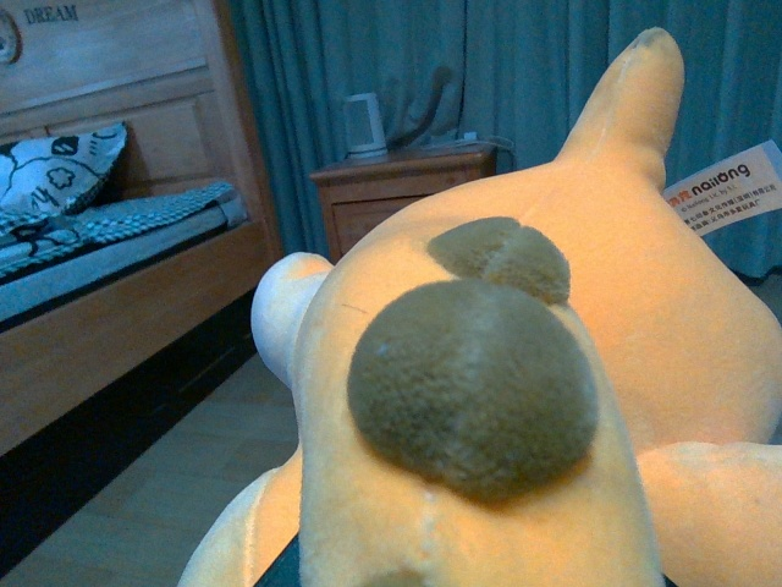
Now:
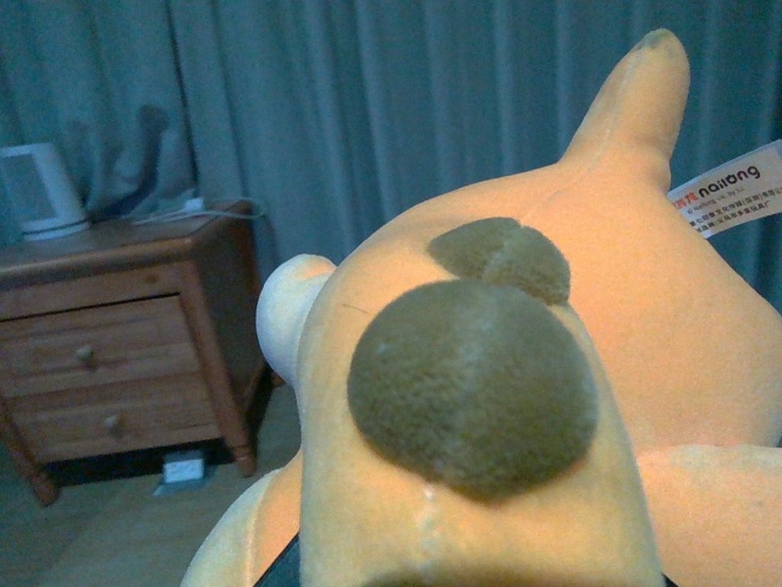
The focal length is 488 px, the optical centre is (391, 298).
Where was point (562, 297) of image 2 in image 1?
on the gripper
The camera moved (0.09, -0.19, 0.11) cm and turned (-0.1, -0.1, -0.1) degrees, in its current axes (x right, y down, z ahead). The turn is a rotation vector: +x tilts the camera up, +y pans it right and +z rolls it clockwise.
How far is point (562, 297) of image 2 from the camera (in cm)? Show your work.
Match in image 1: it moves with the camera, so can't triangulate
Depth by eye ≈ 7.9 cm
